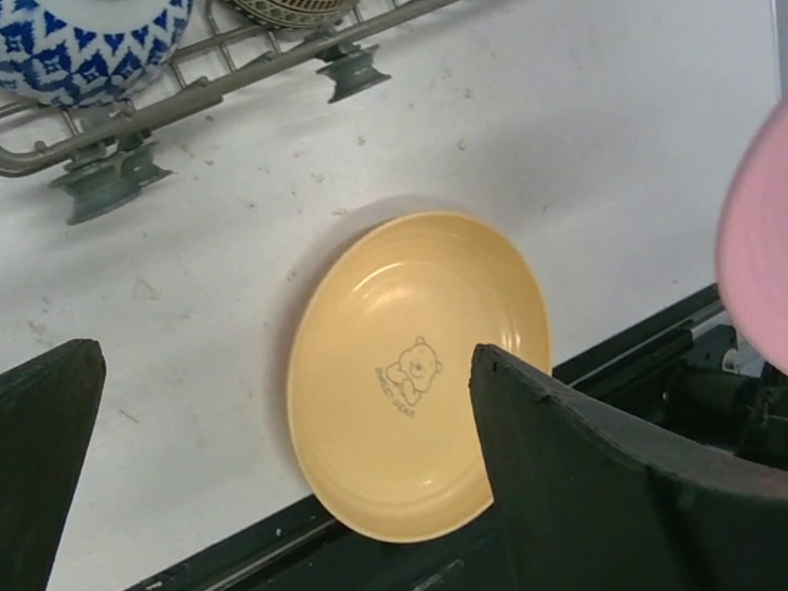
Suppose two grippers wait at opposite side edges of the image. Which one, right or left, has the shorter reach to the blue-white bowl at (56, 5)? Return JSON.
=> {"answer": "left"}
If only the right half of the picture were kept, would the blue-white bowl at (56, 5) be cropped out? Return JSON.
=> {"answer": "yes"}
